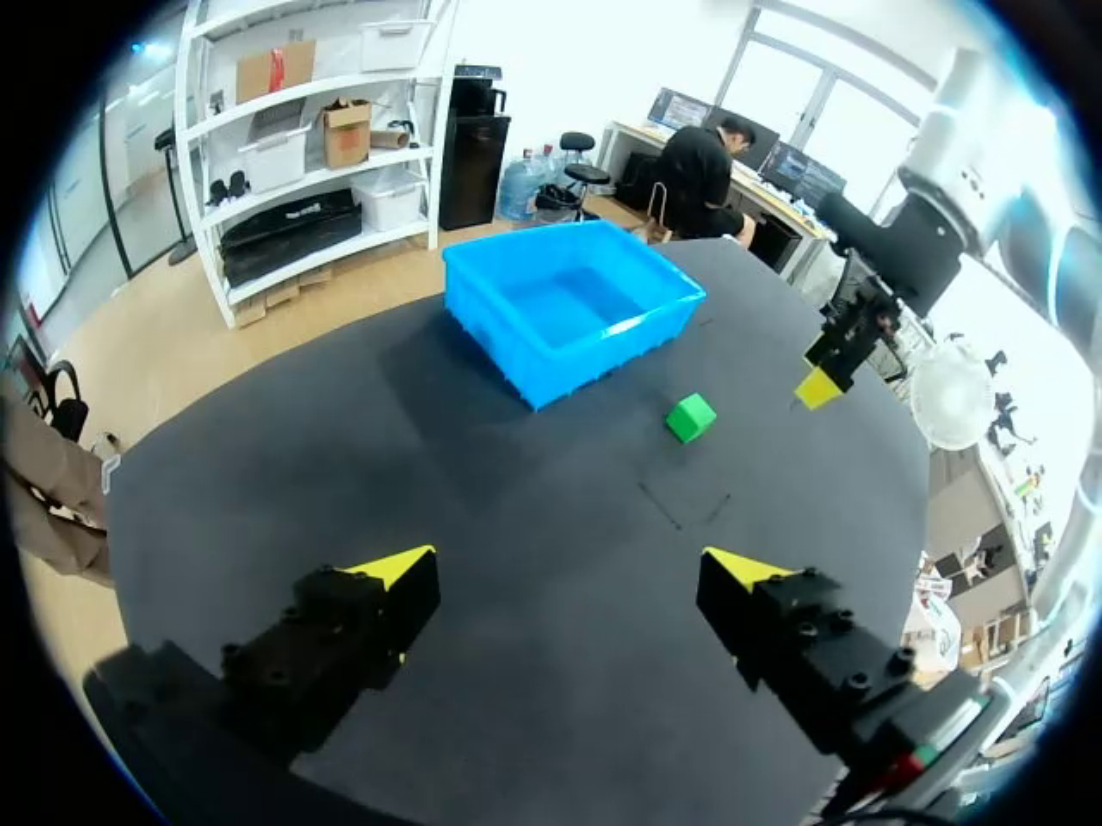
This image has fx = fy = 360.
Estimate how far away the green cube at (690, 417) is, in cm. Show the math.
Physical size ≈ 4.3 cm
Edge pixels: (674, 434), (707, 401)
Size in pixels = sqrt((707 - 674)^2 + (434 - 401)^2) = 47 px
Distance = focal length * physical size / size in pixels = 360 * 4.3 / 47 = 32.9 cm
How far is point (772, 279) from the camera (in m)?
0.65
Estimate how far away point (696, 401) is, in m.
0.31
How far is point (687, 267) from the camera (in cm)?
54.3
